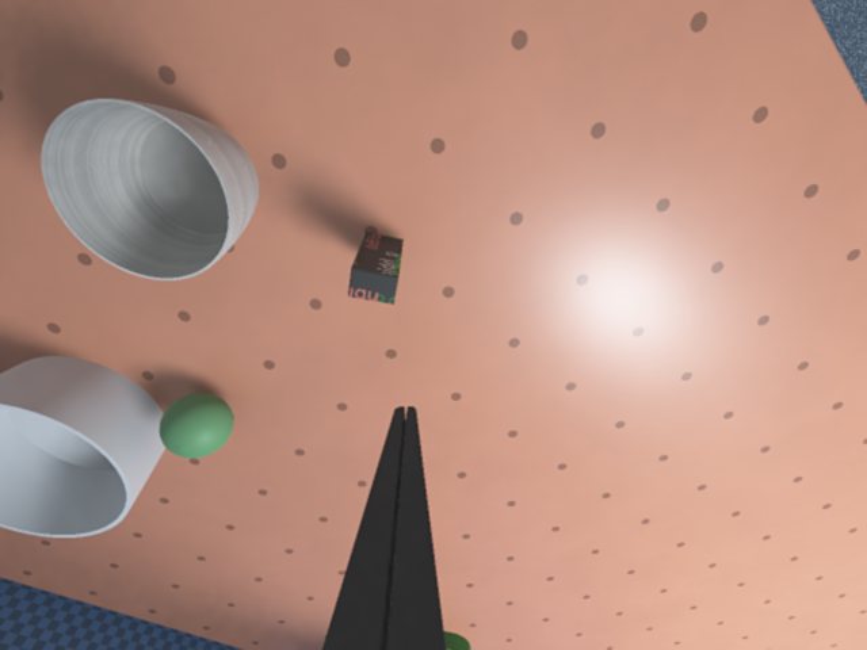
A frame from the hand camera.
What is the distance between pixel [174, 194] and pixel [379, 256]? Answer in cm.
11.7 centimeters

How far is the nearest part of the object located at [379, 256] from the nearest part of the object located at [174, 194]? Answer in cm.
5.3 centimeters

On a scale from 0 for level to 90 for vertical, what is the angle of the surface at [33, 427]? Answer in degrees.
0 degrees

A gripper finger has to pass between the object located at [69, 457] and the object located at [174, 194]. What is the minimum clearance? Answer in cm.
11.4 centimeters

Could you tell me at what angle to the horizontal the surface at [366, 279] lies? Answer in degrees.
1 degree

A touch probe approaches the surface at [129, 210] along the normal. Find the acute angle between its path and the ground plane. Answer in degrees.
9 degrees

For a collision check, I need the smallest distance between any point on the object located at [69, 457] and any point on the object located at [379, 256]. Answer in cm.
18.2 centimeters

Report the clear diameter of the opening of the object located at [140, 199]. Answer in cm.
6.9 centimeters

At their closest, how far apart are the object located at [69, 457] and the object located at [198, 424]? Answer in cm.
1.4 centimeters

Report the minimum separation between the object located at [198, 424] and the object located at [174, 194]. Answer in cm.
10.3 centimeters

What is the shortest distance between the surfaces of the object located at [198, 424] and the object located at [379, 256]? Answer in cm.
13.9 centimeters

